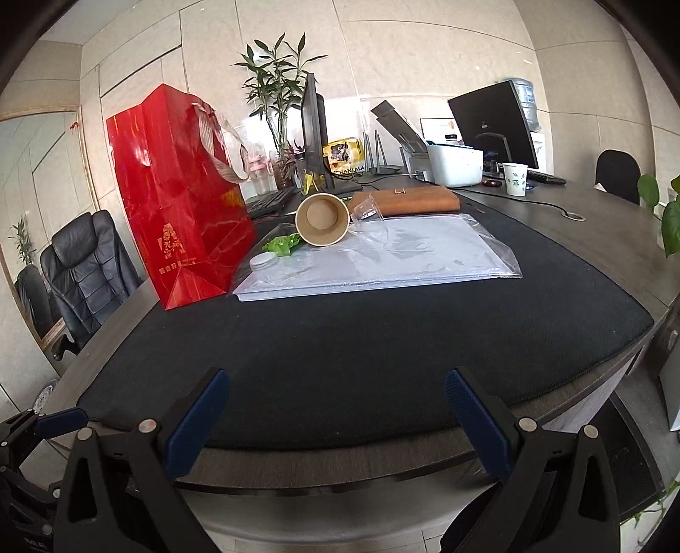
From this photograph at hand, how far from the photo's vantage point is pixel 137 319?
0.317 metres

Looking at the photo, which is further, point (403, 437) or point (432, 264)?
point (432, 264)

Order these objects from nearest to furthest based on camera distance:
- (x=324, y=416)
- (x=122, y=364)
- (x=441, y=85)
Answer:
(x=324, y=416) → (x=122, y=364) → (x=441, y=85)

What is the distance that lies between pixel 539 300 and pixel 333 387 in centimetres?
18.8

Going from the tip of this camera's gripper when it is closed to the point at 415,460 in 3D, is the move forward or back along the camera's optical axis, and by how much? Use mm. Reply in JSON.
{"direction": "back", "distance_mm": 23}

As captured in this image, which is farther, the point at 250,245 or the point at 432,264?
the point at 250,245

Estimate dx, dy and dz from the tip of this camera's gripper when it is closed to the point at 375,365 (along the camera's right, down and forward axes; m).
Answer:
(0.025, 0.010, 0.038)

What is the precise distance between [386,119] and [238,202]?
59.4 cm

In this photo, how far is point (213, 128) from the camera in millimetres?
317

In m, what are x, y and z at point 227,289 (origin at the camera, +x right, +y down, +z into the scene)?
(-0.139, -0.007, 0.319)

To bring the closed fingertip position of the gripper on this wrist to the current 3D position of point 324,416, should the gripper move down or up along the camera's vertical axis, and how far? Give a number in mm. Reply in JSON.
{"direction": "down", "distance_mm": 34}

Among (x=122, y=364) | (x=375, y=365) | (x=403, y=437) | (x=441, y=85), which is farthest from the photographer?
(x=441, y=85)

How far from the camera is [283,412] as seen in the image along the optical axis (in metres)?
0.148

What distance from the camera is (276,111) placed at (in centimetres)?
121.3

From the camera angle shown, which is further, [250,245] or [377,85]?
[377,85]

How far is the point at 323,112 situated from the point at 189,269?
0.587 meters

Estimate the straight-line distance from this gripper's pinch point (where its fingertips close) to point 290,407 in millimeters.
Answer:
49

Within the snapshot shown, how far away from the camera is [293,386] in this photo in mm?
165

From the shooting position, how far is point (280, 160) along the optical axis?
1277 millimetres

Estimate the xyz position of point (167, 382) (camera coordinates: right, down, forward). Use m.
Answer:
(-0.148, 0.077, 0.187)

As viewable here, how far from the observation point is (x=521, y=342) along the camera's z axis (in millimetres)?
148

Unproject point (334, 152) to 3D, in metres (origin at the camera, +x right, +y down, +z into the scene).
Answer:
(-0.002, -0.788, 1.302)

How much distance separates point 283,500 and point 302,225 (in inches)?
12.98

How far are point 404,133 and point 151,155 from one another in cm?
74.9

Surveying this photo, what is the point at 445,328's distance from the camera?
0.181 meters

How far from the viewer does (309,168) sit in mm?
924

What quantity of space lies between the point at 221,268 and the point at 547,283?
37.9 centimetres
